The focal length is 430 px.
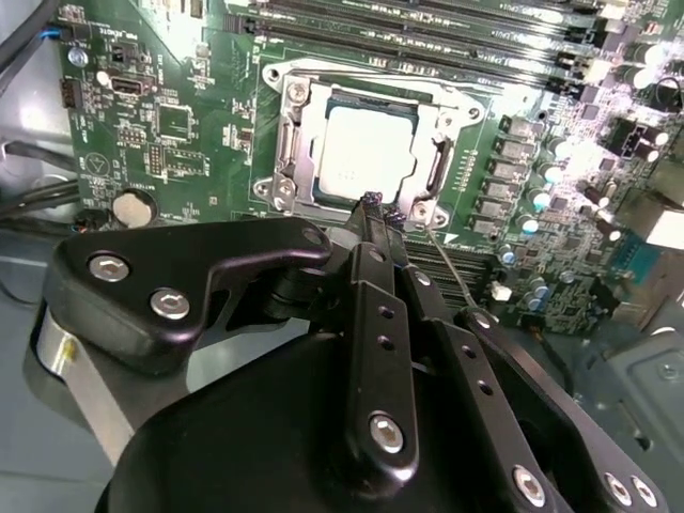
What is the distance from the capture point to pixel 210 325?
9.2 cm

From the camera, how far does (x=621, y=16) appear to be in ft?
0.526

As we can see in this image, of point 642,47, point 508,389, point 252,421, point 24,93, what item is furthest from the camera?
point 24,93

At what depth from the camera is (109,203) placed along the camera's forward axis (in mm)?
225

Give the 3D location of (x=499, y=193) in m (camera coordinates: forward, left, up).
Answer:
(0.210, -0.079, 0.030)

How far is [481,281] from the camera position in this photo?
9.35 inches

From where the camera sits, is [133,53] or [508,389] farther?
[133,53]

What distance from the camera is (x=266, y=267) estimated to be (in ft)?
0.321

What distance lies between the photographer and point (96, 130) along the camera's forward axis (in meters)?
0.205

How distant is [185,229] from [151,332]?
31mm

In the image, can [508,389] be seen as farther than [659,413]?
No

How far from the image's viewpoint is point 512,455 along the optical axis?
2.67 inches

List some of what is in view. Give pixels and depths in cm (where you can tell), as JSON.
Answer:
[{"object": "cpu cover", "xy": [286, 138], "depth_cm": 19.9}, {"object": "thin wire lever", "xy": [455, 271]}]

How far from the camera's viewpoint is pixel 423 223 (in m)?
0.222

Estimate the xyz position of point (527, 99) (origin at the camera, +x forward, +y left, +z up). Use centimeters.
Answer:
(19.3, -8.6, 7.1)

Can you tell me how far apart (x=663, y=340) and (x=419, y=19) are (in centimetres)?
18.5

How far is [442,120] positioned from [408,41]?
0.037 metres

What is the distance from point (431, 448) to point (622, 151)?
185mm
